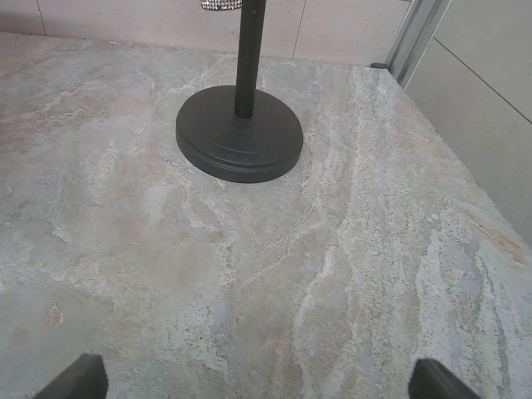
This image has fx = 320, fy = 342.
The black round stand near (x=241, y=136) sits 19.4 cm from the gripper's fingertips.
